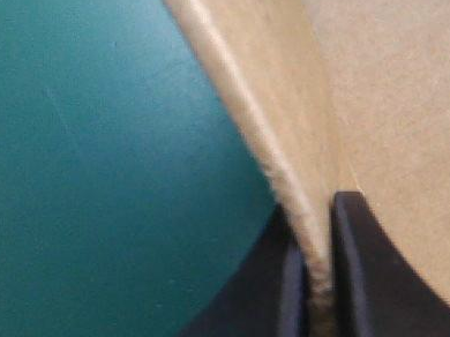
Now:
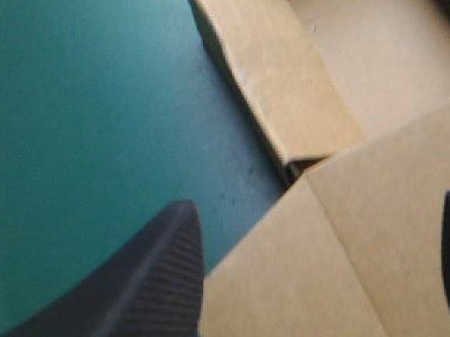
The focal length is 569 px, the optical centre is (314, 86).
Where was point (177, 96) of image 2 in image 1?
[97, 115]
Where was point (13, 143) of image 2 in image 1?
out of view
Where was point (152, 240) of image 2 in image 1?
on the gripper
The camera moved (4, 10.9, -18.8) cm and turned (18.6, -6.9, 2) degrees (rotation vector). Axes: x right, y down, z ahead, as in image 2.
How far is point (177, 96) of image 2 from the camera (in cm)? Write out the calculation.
Match in image 1: (97, 115)
Lens distortion: small
With the camera's turn undone = (97, 115) rotated by (-18.6, 6.9, -2) degrees = (165, 312)
Parallax in y = 312 - 96 = 216 px
Pixels from centre = 312 - 86 = 226 px
Depth = (focal length * move down - pixels from centre * move ahead) / parallax = (569 * 10.9 - 226 * (-18.8)) / 216 = (6202.1 - (-4248.8)) / 216 = 10450.9 / 216 = 48.4 cm
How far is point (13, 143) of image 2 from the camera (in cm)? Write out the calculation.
Match in image 1: out of view, so can't triangulate
Depth ~ 46.1 cm
